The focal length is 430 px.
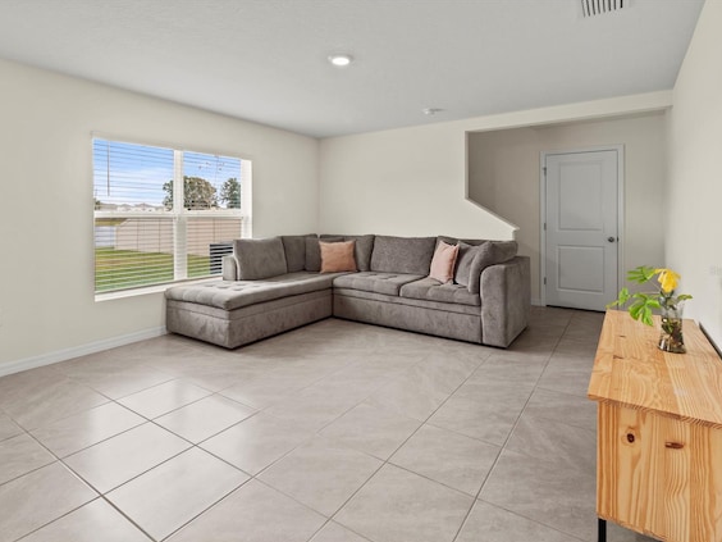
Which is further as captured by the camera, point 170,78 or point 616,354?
point 170,78

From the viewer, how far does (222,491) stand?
1.76 meters

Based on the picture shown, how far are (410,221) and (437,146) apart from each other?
3.13 feet

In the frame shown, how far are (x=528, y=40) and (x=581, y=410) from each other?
2337 mm

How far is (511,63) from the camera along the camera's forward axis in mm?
3213

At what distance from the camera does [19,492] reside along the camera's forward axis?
1.71 meters

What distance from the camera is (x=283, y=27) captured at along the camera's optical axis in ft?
8.42

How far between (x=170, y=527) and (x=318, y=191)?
5.16 meters

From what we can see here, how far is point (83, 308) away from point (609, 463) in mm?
3822

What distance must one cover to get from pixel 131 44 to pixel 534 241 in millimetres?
4916

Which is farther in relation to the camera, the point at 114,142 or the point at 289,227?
the point at 289,227

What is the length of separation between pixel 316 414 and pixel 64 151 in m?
2.91

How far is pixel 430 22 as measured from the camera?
8.33ft

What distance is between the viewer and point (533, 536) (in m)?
1.54

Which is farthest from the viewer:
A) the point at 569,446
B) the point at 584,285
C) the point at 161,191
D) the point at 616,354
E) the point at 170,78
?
the point at 584,285

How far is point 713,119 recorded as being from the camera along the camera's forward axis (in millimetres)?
2168

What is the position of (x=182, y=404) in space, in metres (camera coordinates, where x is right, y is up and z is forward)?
(-1.10, -0.82, 2.59)

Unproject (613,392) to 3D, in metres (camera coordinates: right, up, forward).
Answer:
(0.80, -0.39, 1.39)

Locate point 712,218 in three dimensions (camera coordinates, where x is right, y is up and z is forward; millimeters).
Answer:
(1742, 261, 2187)

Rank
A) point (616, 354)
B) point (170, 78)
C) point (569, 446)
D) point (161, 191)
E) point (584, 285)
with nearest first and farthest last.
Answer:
point (616, 354)
point (569, 446)
point (170, 78)
point (161, 191)
point (584, 285)

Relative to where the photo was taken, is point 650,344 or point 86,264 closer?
point 650,344

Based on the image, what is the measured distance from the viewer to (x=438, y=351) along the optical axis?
3700 millimetres

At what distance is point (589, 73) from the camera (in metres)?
3.47
